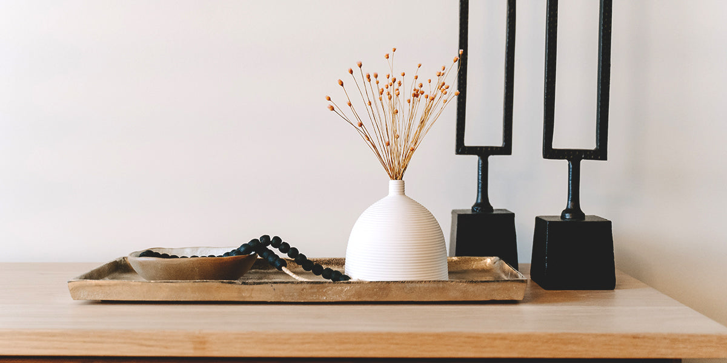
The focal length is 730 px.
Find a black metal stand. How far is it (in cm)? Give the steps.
Pixel: (484, 235)
Endpoints: (452, 226), (516, 242)
Size in the image = √((516 − 452)² + (242 − 226)²) = 66 px
Real size ≈ 8.9 cm
Depth = focal length × real size / size in the image = 730 × 8.9 / 66 = 98.4 cm
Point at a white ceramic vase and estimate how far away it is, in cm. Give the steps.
Pixel: (396, 241)
Endpoints: (348, 240), (444, 243)
Size in the image = √((444 − 348)² + (243 − 240)²) = 96 px
Real size ≈ 11.4 cm
Depth = focal length × real size / size in the image = 730 × 11.4 / 96 = 86.7 cm
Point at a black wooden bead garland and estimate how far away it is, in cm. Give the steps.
Pixel: (268, 256)
Endpoints: (142, 251), (349, 278)
Size in the image = √((349 − 142)² + (278 − 251)²) = 209 px
Real size ≈ 26.3 cm
Depth = focal length × real size / size in the image = 730 × 26.3 / 209 = 91.9 cm
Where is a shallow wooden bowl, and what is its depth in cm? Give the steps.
Pixel: (192, 264)
Endpoints: (131, 264), (254, 261)
Size in the image = √((254 − 131)² + (264 − 261)²) = 123 px
Real size ≈ 14.6 cm
Depth = focal length × real size / size in the image = 730 × 14.6 / 123 = 86.7 cm
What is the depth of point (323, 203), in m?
1.126
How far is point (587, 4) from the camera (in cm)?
110.2
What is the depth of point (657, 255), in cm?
112.1
